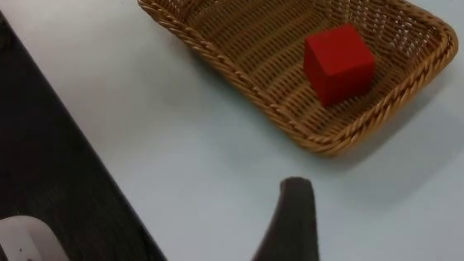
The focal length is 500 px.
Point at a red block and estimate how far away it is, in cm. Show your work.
Position in the image: (338, 67)
Opposite edges: (327, 30), (350, 97)
Size in the image = √((350 − 327)² + (97 − 30)²) = 71 px
True size ≈ 6.7 cm
Depth = focal length × true size / size in the image = 500 × 6.7 / 71 = 47.2 cm
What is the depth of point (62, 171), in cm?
133.7
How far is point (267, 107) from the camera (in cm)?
42.5
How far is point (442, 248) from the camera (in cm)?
39.6
